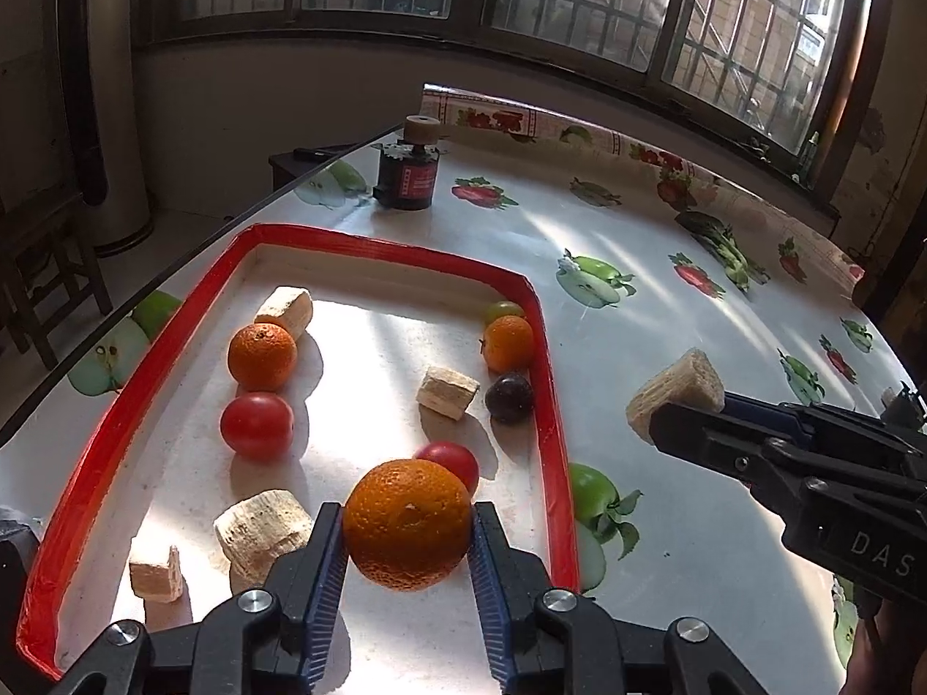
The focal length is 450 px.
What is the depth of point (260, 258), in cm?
30.5
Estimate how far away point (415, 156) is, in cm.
38.2
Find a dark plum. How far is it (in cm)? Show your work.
Position in the image: (509, 396)
Edge pixels: (501, 377), (518, 424)
Size in the image = √((518 - 501)² + (424 - 377)²) = 50 px
True size ≈ 2.7 cm
Distance from the camera = focal length × true size / size in the image = 450 × 2.7 / 50 = 24.3 cm
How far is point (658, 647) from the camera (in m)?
0.065
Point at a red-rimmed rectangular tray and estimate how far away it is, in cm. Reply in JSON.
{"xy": [70, 497], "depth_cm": 14.0}
